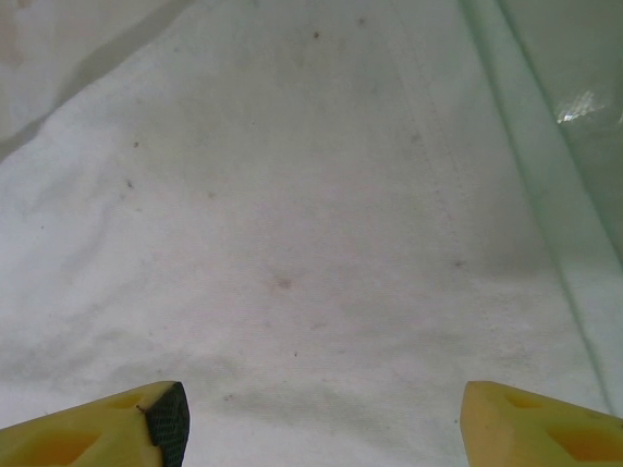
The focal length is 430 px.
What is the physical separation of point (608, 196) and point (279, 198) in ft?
0.278

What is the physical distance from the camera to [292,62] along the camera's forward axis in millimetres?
114

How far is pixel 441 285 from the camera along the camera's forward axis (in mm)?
119

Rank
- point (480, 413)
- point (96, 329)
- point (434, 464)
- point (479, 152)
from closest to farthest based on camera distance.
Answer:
point (480, 413), point (479, 152), point (434, 464), point (96, 329)

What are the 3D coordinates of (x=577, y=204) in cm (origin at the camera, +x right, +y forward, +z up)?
(6.5, 10.2, 0.7)

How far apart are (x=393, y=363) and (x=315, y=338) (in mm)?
26

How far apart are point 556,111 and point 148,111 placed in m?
0.113

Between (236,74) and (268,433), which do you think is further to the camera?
(268,433)

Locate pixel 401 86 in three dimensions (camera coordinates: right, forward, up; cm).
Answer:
(2.2, 10.7, 3.7)

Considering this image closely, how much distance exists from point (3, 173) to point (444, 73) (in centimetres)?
15.9

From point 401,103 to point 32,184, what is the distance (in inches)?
5.33

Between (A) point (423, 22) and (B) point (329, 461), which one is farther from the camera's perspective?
(B) point (329, 461)

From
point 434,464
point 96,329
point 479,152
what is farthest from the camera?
point 96,329

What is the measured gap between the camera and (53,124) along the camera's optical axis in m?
0.146

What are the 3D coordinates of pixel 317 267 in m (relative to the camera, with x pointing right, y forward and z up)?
(0.002, 0.130, -0.010)

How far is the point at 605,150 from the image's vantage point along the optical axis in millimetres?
97

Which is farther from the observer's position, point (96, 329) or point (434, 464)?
point (96, 329)

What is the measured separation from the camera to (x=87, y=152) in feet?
0.477

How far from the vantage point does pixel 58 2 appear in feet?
0.431

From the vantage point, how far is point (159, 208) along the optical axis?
143 millimetres

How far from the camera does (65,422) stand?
72 millimetres

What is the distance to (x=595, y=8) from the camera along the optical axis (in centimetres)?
9.0

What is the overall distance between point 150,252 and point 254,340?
0.047m
